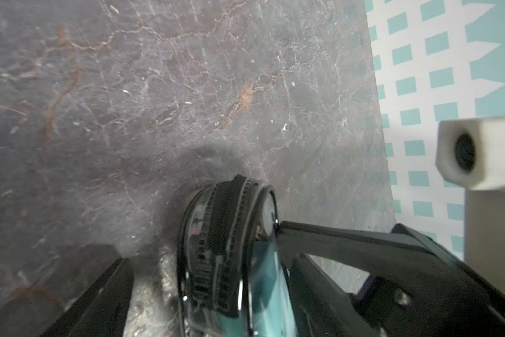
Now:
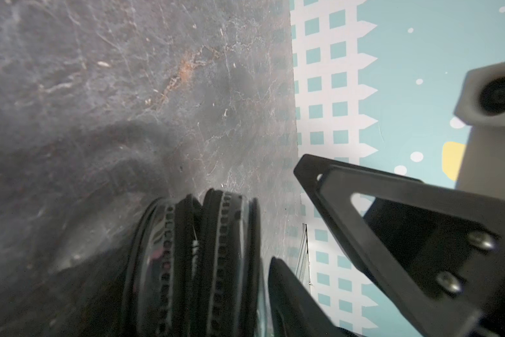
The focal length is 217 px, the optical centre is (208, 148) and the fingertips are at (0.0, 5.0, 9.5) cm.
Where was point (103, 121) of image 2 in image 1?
[188, 139]
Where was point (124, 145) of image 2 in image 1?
[201, 154]
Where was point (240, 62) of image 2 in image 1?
[300, 80]
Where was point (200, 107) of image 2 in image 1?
[259, 124]
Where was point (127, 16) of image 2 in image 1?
[202, 68]
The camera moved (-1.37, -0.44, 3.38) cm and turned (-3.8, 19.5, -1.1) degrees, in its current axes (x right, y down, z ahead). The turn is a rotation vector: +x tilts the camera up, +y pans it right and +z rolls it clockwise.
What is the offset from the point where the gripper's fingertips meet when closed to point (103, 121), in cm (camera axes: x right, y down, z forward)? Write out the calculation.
In image 1: (188, 139)
Lens distortion: small
With the camera's turn undone = (188, 139) rotated by (3.8, -19.5, 1.1) degrees = (108, 122)
Parallax in x = 108 - 103 = 5 px, too small to triangulate
Depth ≈ 8.2 cm
Right of the camera = (x - centre x) × depth / focal length = (103 - 208) × 8.2 / 217 = -4.0 cm
Down from the camera = (y - centre y) × depth / focal length = (121 - 148) × 8.2 / 217 = -1.0 cm
Offset = (right, down, depth) - fingertips = (-4.0, -1.0, 8.2) - (0.0, 5.0, 9.5) = (-4.0, -6.0, -1.3) cm
Between the fingers? no
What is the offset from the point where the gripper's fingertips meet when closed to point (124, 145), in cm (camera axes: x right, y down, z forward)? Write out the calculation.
In image 1: (201, 154)
Lens distortion: small
With the camera's turn undone = (201, 154) rotated by (3.8, -19.5, 1.1) degrees = (123, 138)
Parallax in y = 138 - 145 = -7 px, too small to triangulate
Depth ≈ 9.1 cm
Right of the camera = (x - centre x) × depth / focal length = (124 - 208) × 9.1 / 217 = -3.5 cm
Down from the camera = (y - centre y) × depth / focal length = (145 - 148) × 9.1 / 217 = -0.1 cm
Offset = (right, down, depth) - fingertips = (-3.5, -0.1, 9.1) - (0.0, 5.0, 9.5) = (-3.5, -5.1, -0.4) cm
Between the fingers? no
